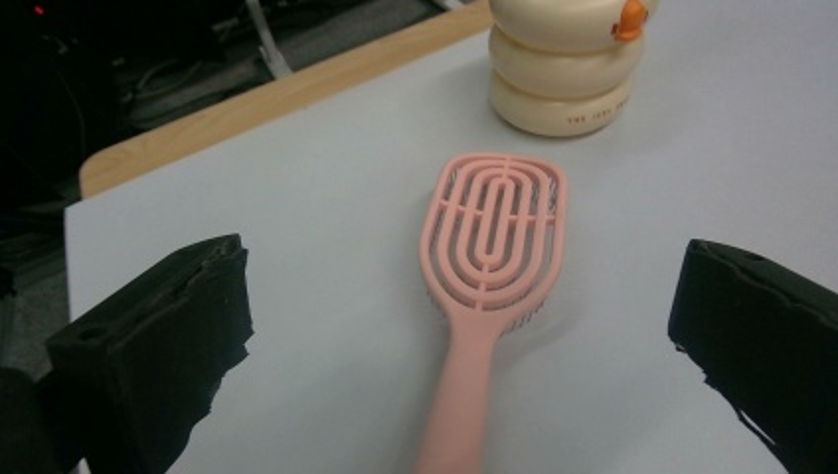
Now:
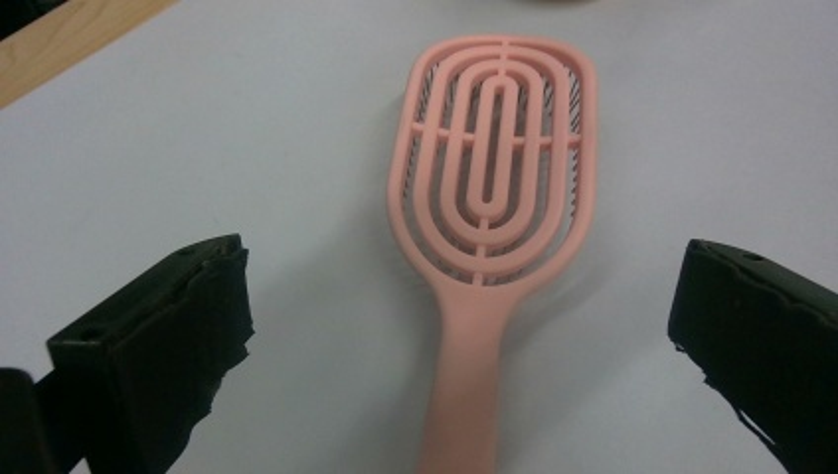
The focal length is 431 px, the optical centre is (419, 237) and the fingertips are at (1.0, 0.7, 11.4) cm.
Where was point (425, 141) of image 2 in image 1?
[449, 212]
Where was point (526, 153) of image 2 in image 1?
[518, 225]
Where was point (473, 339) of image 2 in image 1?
[472, 349]
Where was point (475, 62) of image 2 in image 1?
[486, 168]
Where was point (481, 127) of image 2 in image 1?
[487, 207]
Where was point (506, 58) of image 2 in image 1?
[508, 167]
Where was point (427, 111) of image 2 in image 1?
[451, 194]
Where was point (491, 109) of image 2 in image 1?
[495, 197]
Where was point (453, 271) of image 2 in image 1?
[461, 299]
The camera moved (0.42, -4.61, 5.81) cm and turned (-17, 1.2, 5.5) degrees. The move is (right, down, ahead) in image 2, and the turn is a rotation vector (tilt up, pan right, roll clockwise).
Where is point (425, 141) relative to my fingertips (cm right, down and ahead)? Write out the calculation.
Same point in image 1: (449, 212)
Lens distortion: small
Without the rotation = (449, 212) rotated by (17, -1.2, -5.5) degrees = (432, 75)
Parallax in y = 75 − 141 = -66 px
Pixels from centre = 75 − 237 = -162 px
Depth = (focal length × move down − pixels from centre × move ahead) / parallax = (431 × (-4.61) − (-162) × 5.81) / (-66) = (-1986.91 − (-941.22)) / (-66) = -1045.69 / (-66) = 15.8 cm
Right of the camera = (x − centre x) × depth / focal length = (425 − 419) × 15.8 / 431 = 0.2 cm
Down from the camera = (y − centre y) × depth / focal length = (141 − 237) × 15.8 / 431 = -3.5 cm
Offset = (right, down, depth) − fingertips = (0.2, -3.5, 15.8) − (1.0, 0.7, 11.4) = (-0.8, -4.2, 4.4) cm
Between the fingers? no
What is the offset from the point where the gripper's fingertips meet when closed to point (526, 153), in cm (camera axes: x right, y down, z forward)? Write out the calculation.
Same point in image 1: (518, 225)
Lens distortion: small
Without the rotation = (518, 225) rotated by (17, -1.2, -5.5) degrees = (506, 83)
Parallax in y = 83 − 153 = -70 px
Pixels from centre = 83 − 237 = -154 px
Depth = (focal length × move down − pixels from centre × move ahead) / parallax = (431 × (-4.61) − (-154) × 5.81) / (-70) = (-1986.91 − (-894.74)) / (-70) = -1092.17 / (-70) = 15.6 cm
Right of the camera = (x − centre x) × depth / focal length = (526 − 419) × 15.6 / 431 = 3.9 cm
Down from the camera = (y − centre y) × depth / focal length = (153 − 237) × 15.6 / 431 = -3.0 cm
Offset = (right, down, depth) − fingertips = (3.9, -3.0, 15.6) − (1.0, 0.7, 11.4) = (2.9, -3.7, 4.2) cm
Between the fingers? no
